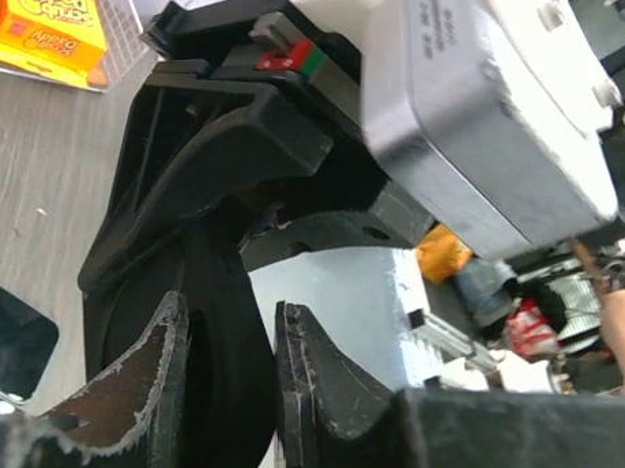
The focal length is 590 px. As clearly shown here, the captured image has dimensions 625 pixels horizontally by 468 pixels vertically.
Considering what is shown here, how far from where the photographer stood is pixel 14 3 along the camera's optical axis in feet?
1.592

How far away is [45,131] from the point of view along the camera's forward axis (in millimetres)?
522

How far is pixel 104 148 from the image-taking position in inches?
22.63

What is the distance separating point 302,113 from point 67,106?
497 millimetres

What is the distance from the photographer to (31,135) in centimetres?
50.5

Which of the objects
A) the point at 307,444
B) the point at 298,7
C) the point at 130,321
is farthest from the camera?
the point at 130,321

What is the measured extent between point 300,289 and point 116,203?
536 mm

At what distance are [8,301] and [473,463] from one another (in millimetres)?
436

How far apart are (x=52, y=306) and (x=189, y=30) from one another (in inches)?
13.07

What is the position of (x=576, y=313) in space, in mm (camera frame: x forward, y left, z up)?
(3900, -1652, -503)

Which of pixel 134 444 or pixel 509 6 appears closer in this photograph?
pixel 134 444

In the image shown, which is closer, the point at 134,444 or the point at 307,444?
the point at 134,444

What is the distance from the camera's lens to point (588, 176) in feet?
0.310

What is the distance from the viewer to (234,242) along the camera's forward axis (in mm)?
180

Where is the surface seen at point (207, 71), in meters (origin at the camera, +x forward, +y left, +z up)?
(0.170, 0.031, 0.048)

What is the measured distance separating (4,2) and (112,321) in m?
0.417

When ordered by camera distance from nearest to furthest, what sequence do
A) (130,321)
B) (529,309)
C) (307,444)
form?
(307,444) < (130,321) < (529,309)

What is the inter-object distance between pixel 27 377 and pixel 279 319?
0.339 meters

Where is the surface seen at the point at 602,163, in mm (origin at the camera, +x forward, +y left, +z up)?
(99, -46, 11)

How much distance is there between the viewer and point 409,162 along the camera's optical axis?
0.092 metres

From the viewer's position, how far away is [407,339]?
90.8 centimetres

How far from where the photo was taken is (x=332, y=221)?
0.167 meters

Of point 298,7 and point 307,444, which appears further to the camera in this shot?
point 298,7
